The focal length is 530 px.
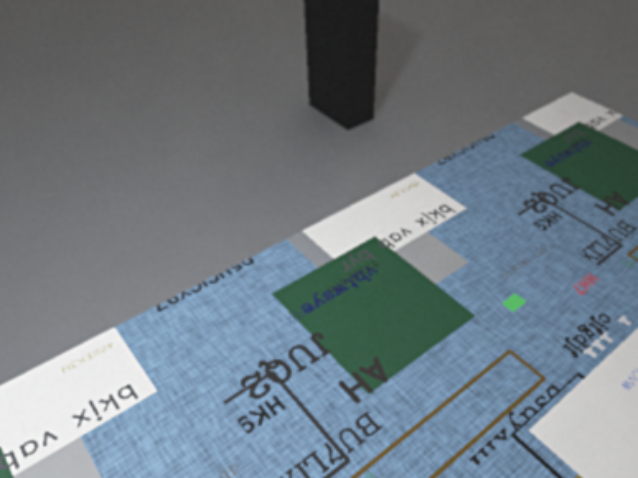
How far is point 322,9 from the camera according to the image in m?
1.730

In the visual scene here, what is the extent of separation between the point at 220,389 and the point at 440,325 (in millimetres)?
178

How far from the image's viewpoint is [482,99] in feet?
6.715

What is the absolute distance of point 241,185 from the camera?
1.683m

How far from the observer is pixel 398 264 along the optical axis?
0.468 metres

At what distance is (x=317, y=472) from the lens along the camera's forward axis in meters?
0.330

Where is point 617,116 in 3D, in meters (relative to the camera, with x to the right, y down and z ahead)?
(0.372, -0.151, 0.646)

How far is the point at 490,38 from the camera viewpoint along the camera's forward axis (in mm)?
2454

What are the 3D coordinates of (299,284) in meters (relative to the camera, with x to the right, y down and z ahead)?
(-0.016, 0.040, 0.454)

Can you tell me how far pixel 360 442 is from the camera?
344 mm

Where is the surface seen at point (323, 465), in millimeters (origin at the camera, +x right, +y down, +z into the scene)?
(4, 149, 333)

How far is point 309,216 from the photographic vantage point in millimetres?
1562

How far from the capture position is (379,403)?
36.6 centimetres
